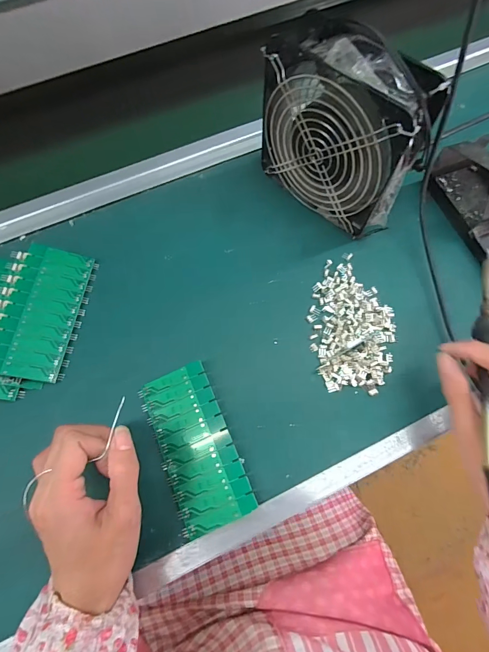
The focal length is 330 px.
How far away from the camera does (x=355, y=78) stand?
0.247 m

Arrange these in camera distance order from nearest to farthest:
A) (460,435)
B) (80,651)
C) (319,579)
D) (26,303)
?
1. (80,651)
2. (460,435)
3. (26,303)
4. (319,579)

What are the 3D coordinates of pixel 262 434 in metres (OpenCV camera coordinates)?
(0.016, 0.100, 0.302)

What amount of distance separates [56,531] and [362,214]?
37.0 cm

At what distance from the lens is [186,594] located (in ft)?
1.303

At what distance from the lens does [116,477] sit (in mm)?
218

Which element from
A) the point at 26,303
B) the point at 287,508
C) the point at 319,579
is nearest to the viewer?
the point at 287,508

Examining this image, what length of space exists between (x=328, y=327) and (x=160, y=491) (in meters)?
0.221

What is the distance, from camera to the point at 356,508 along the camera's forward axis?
0.459 meters

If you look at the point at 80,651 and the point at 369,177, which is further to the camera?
the point at 369,177

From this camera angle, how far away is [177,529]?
279 millimetres

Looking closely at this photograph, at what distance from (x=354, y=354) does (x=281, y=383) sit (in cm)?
7.7

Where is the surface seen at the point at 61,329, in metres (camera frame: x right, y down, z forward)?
(-0.186, 0.003, 0.332)

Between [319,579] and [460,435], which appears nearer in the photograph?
[460,435]

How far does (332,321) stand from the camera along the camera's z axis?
1.099ft

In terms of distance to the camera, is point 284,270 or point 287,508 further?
point 284,270

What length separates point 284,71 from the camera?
0.283 m

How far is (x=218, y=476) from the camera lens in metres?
0.281

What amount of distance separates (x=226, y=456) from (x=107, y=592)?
119mm

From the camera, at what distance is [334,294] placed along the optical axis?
1.130ft

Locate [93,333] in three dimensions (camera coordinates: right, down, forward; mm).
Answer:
(-160, 8, 345)

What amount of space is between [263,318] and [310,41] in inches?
10.06

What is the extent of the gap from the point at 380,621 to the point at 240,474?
0.852ft
